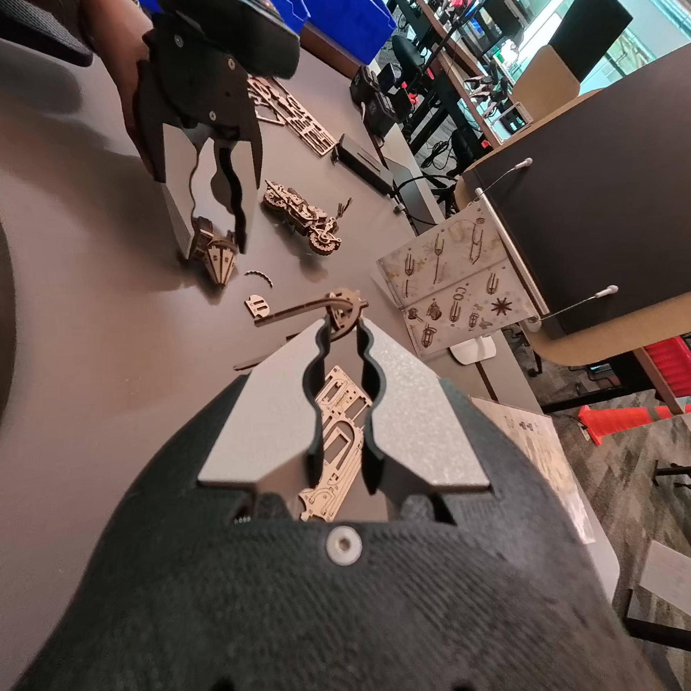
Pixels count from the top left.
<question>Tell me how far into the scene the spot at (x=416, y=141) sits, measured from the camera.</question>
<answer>The spot at (x=416, y=141) sits about 233.0 centimeters away.</answer>
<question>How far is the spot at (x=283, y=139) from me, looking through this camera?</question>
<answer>Roughly 47.1 centimeters from the viewpoint.</answer>
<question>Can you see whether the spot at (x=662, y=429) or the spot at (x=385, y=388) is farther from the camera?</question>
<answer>It would be the spot at (x=662, y=429).</answer>
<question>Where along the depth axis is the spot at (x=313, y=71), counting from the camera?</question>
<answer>The spot at (x=313, y=71) sits about 64.6 centimeters away.</answer>
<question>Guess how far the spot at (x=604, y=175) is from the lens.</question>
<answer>37.6 centimeters.</answer>
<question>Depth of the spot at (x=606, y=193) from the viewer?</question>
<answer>37.3 centimeters or so.</answer>
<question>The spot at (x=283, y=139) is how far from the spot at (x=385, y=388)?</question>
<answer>They're about 52.9 centimeters apart.</answer>
